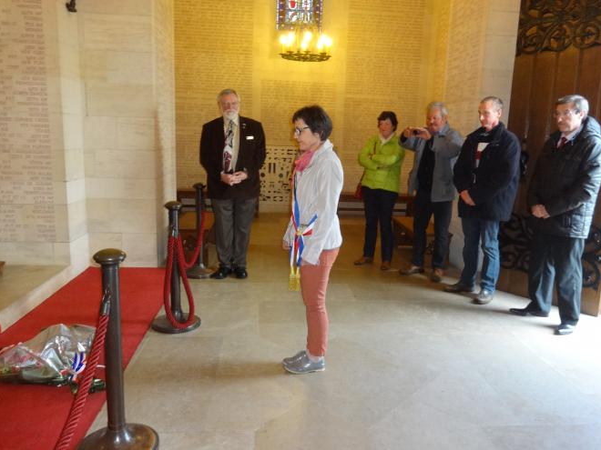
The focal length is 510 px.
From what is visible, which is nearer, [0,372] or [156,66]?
[0,372]

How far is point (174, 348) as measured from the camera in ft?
11.2

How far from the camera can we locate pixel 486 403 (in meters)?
2.82

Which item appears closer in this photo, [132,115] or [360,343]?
[360,343]

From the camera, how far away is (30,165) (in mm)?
4505

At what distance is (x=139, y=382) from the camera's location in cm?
297

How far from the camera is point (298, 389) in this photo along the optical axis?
2.94m

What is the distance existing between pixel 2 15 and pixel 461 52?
14.9 feet

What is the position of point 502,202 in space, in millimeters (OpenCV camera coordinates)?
(1735, -196, 4322)

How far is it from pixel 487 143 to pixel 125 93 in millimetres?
3438

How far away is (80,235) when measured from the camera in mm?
4969

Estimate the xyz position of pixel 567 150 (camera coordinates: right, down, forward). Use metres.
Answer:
(2.03, -0.57, 3.80)

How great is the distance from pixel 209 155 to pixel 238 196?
1.62ft

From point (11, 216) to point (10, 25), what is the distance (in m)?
1.63

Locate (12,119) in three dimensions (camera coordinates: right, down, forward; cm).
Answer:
(-247, -91, 440)

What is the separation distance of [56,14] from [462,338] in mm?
4254

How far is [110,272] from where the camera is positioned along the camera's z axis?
7.05ft

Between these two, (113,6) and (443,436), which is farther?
(113,6)

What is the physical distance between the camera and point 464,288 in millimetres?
4736

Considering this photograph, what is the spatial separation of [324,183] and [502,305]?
2.54 metres

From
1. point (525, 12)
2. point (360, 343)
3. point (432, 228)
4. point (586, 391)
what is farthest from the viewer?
point (432, 228)

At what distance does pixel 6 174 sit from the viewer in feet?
14.7

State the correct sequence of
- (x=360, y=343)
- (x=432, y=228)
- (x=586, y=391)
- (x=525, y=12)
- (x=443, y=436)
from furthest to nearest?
(x=432, y=228), (x=525, y=12), (x=360, y=343), (x=586, y=391), (x=443, y=436)
